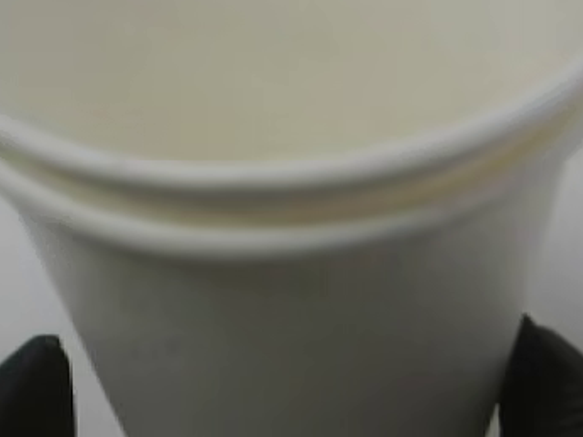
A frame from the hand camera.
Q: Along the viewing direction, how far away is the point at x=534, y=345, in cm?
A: 10.5 cm
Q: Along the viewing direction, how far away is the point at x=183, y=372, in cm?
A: 8.0 cm
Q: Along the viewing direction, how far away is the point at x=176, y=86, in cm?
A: 12.0 cm
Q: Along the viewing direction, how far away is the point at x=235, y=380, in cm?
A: 7.9 cm
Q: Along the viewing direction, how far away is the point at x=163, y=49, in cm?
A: 11.7 cm
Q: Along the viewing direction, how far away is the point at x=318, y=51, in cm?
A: 12.2 cm
